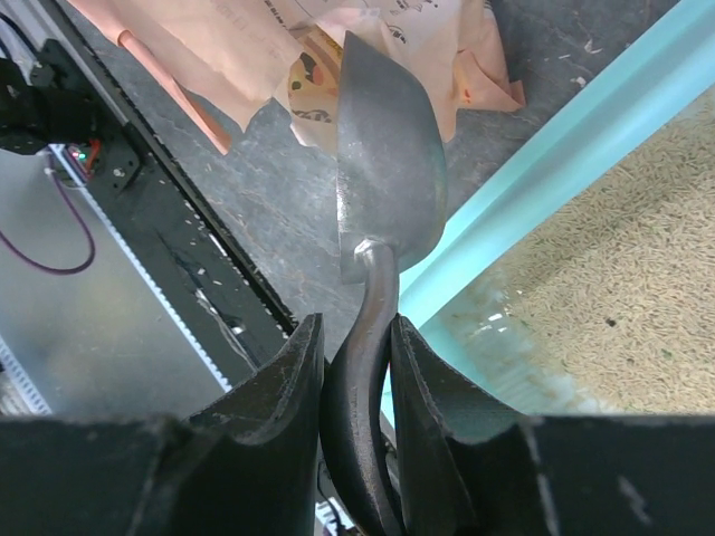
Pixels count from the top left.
Of the scoop bowl @ (390, 168) and the spot at (369, 328), the one farther from the camera is the scoop bowl @ (390, 168).
From the viewpoint of this photo, the spot at (126, 316) is 641 mm away.
Between the spot at (123, 115) and the spot at (384, 228), the one that lies farther from the camera is the spot at (123, 115).
In camera coordinates, the spot at (609, 233) has a depth of 375 mm.
In this photo, of the spot at (707, 278) and the spot at (298, 69), the one closer to the camera is the spot at (298, 69).
The distance of the spot at (123, 115) from the scoop bowl @ (390, 168) is about 517 mm.
